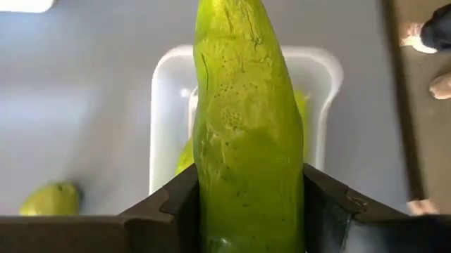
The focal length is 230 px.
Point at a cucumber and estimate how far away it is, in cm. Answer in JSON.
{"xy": [248, 134], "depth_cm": 7.1}
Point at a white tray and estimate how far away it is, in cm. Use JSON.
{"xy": [315, 69], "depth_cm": 24.6}
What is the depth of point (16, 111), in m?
0.272
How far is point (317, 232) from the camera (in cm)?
7.5
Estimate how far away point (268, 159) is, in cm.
7.0
